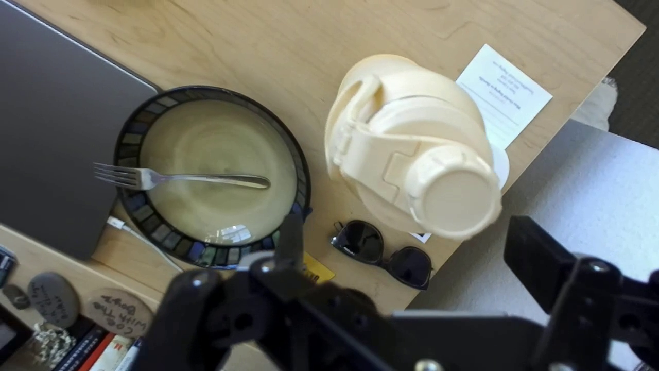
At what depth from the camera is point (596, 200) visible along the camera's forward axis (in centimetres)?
43.8

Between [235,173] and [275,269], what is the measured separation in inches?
13.02

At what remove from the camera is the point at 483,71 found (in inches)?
15.42

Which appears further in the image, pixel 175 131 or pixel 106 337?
pixel 106 337

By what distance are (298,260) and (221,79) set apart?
0.32 m

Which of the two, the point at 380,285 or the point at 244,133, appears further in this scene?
the point at 380,285

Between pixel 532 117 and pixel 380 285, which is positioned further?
pixel 380 285

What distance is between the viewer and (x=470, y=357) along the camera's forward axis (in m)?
0.08

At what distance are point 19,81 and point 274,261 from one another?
1.414ft

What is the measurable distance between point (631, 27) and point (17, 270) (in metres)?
0.75

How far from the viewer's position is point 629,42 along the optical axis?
0.38m

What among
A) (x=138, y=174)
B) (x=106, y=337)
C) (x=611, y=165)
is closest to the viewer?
(x=138, y=174)

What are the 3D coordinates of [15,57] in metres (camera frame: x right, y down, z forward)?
(-0.320, -0.131, 0.383)

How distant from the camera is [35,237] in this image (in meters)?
0.46

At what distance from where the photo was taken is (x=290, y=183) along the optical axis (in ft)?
1.38

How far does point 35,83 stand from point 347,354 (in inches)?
18.25

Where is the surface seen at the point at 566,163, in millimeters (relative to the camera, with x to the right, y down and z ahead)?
(312, -31, 503)

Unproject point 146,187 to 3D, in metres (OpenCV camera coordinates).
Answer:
(-0.191, 0.001, 0.389)

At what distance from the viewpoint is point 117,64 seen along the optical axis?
0.39m

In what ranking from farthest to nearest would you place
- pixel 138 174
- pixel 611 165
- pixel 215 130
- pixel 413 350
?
pixel 611 165 → pixel 215 130 → pixel 138 174 → pixel 413 350

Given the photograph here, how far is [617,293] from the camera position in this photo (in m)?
0.10

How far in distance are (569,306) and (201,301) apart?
0.298 feet

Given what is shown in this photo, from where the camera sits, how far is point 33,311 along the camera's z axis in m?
0.50
